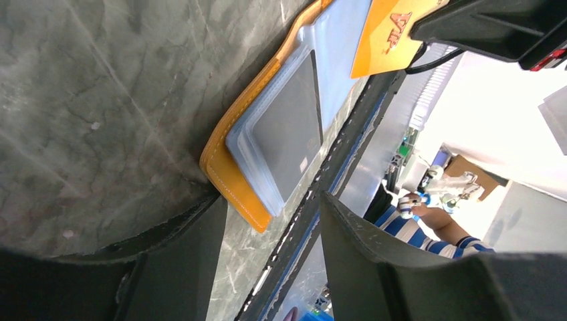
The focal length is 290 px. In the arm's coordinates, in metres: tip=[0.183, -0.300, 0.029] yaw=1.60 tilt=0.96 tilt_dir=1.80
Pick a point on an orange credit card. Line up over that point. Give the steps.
Orange credit card: pixel (386, 50)
Spot straight below the gripper: (258, 189)
Offset right in the picture ≈ 0.140 m
Offset up in the picture ≈ 0.034 m
Picture right, in the arm's axes = (cos(yaw), sin(yaw)) = (cos(1.60), sin(1.60)) = (-0.029, 1.000)
Picture up, in the arm's axes = (-sin(yaw), cos(yaw)) = (-1.000, -0.029)
Move = offset right × picture right + offset up × picture up = 0.140 × (-0.029, 1.000) + 0.034 × (-1.000, -0.029) = (-0.038, 0.139) m
Goal = tip + move = (0.183, -0.300) + (-0.038, 0.139) = (0.145, -0.161) m
Length of the move = √((-0.038)² + 0.139²) = 0.144 m
Already lined up (within 0.02 m)? 0.144 ≥ 0.02, so no
